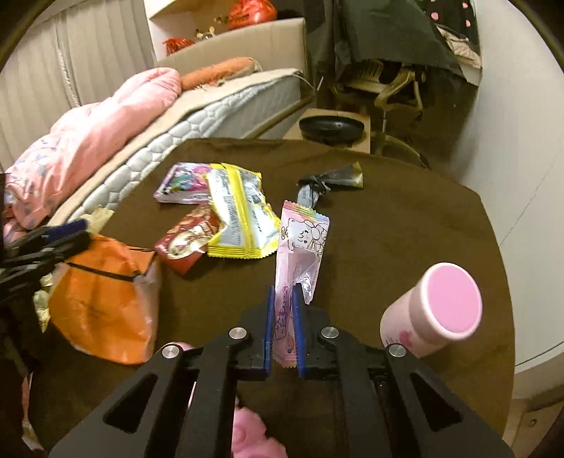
For this image, determine the depth of the brown table at x=405, y=218. Answer in centimetres. Answer: I'd estimate 20.9 centimetres.
please estimate depth for the red packet at x=187, y=243
Answer in centimetres. Answer: It's about 18.2 centimetres away.
Range to the pink wrapper at x=302, y=247? Answer in centimetres. Answer: Its depth is about 14.2 centimetres.
